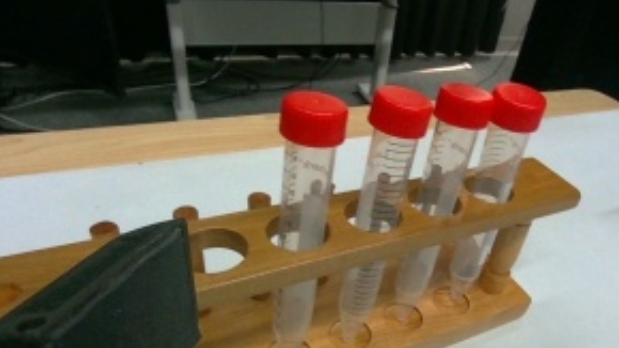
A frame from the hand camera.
Q: To pick up the red cap at (312, 109), how wide is it across? Roughly is fine.
A: 2 cm
